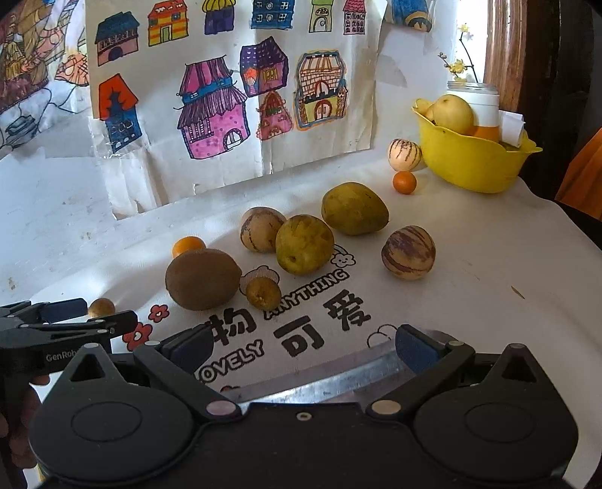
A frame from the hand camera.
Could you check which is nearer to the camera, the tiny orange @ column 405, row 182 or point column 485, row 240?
Point column 485, row 240
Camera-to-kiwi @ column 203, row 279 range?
21.2 cm
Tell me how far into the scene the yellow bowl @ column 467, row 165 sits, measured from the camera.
32.0 cm
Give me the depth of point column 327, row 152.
37.5 cm
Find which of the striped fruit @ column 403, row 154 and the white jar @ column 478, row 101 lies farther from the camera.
The striped fruit
